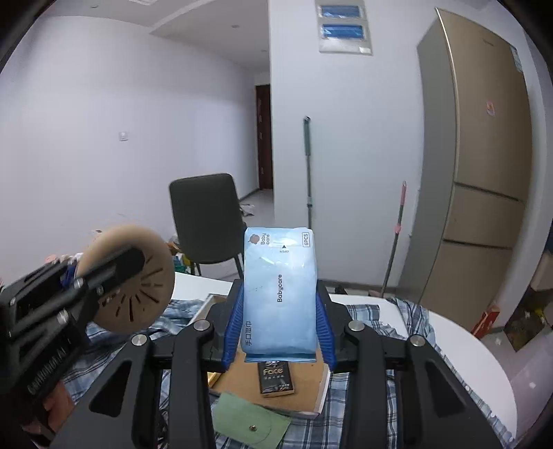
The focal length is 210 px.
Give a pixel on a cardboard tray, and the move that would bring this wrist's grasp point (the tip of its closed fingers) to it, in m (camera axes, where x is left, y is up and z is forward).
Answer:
[238,376], offset (0.059, -0.194, 0.146)

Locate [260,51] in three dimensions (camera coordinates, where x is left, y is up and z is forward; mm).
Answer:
(219, 2627, 2291)

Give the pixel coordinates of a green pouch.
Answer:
(247, 427)

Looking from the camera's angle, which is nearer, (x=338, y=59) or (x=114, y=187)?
(x=338, y=59)

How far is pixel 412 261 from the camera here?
3.680ft

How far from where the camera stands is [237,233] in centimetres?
123.1

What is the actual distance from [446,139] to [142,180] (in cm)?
224.9

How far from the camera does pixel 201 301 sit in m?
0.435

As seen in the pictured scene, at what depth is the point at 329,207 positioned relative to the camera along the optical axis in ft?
4.367

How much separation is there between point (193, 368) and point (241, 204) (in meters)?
3.535

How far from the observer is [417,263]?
3.345ft

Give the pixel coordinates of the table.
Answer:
(459,331)

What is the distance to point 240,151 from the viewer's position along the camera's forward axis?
11.319 ft

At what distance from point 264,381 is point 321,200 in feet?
3.916

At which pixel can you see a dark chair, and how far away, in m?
(205, 217), 1.071 m

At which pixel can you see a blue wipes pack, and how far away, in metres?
(281, 294), 0.106 metres

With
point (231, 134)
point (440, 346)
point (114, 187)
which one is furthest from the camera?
point (231, 134)

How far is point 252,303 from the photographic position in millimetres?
105

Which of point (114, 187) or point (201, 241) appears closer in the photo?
point (201, 241)

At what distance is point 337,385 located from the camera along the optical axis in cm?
25.4

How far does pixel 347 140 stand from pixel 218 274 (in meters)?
1.502

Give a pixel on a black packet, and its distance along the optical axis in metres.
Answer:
[275,378], 0.257 metres

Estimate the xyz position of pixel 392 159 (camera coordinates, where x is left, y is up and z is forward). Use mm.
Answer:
(-697, 423, 1076)
